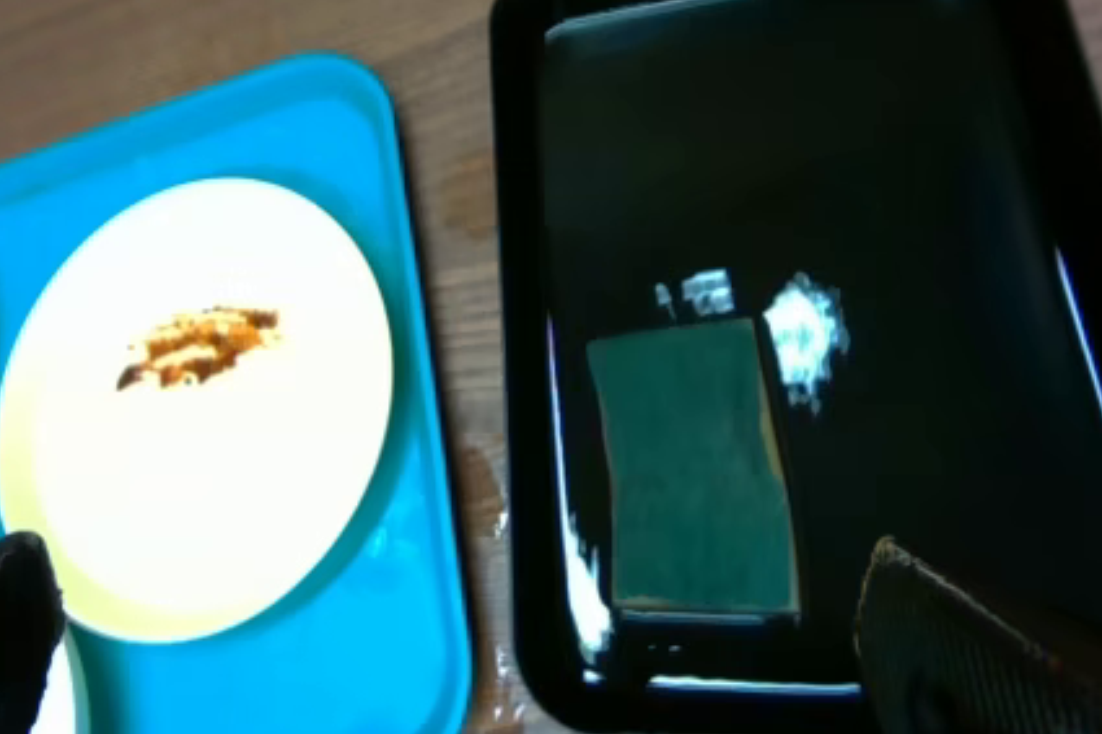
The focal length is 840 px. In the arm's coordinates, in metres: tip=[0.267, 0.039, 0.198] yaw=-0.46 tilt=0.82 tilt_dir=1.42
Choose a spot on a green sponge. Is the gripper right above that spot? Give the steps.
Green sponge: pixel (696, 468)
Spot straight below the gripper: (644, 582)
Gap right in the image ≈ 0.019 m
Gap up in the image ≈ 0.036 m
Image right, in the arm's axes = (cos(yaw), sin(yaw)) = (cos(-0.46), sin(-0.46)) = (0.896, -0.444)
Image up, in the arm's axes = (-sin(yaw), cos(yaw)) = (0.444, 0.896)
Move = gap right × image right + gap up × image up = 0.019 × (0.896, -0.444) + 0.036 × (0.444, 0.896) = (0.033, 0.024) m
Goal = tip + move = (0.267, 0.039) + (0.033, 0.024) = (0.300, 0.063) m
Distance to move = √(0.033² + 0.024²) = 0.041 m
Lined up (within 0.02 m)? 0.041 ≥ 0.02, so no
